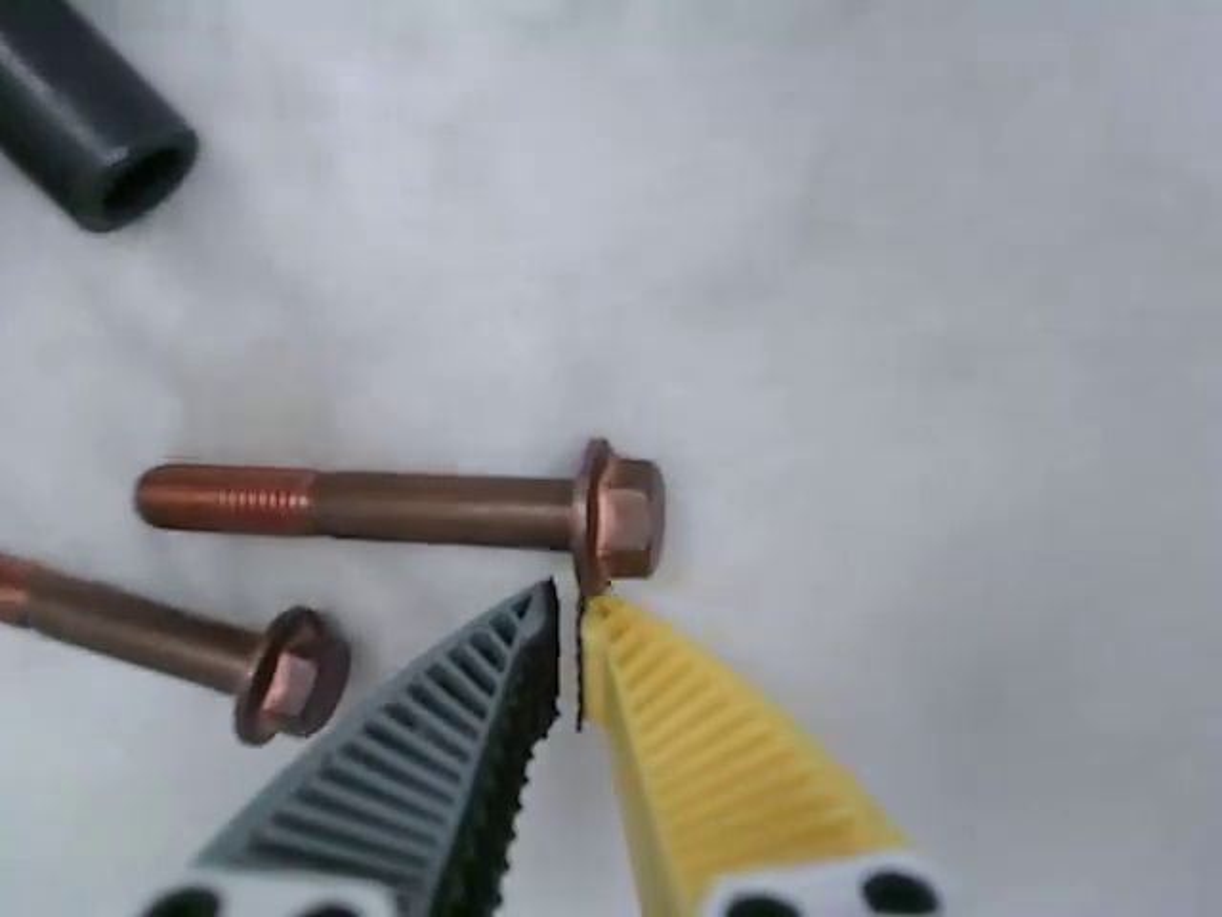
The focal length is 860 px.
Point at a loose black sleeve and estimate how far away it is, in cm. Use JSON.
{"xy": [94, 134], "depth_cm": 11.8}
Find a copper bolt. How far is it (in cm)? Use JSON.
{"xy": [392, 505], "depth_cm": 14.1}
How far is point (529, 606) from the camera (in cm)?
12.4
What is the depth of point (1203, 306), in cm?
12.4
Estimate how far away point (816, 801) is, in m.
0.089
